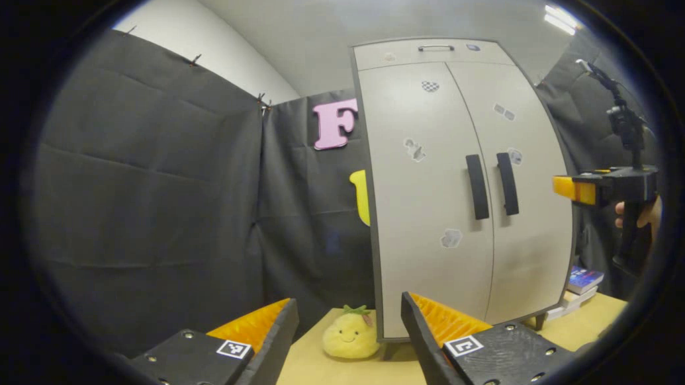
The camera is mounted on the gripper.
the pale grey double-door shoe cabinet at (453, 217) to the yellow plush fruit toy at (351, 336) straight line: 50.3 centimetres
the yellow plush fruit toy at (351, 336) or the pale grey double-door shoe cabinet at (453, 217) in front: The pale grey double-door shoe cabinet
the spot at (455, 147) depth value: 42.1 centimetres
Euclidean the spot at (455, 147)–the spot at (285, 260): 105.2 centimetres
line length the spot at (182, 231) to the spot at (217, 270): 26.7 centimetres
